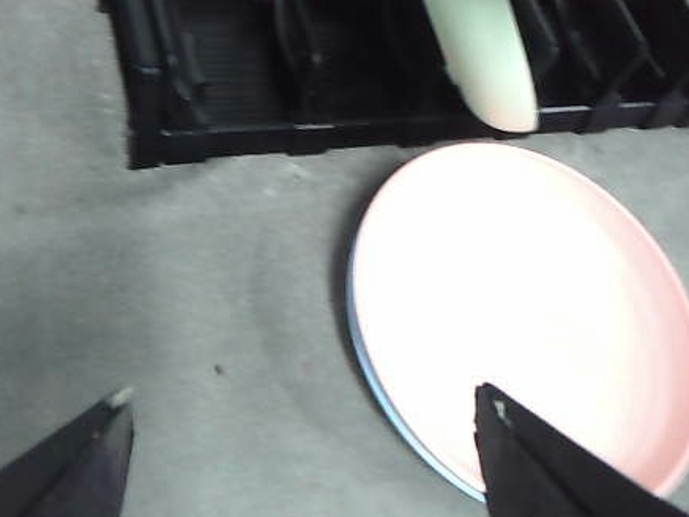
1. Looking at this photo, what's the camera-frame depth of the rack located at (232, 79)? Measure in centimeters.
41 centimeters
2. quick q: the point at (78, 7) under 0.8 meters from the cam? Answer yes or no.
Yes
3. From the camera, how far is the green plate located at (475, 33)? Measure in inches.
12 inches
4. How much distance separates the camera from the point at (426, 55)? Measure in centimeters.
38 centimeters
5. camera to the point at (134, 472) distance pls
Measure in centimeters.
31 centimeters
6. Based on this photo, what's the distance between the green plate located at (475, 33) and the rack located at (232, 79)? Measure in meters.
0.15 meters
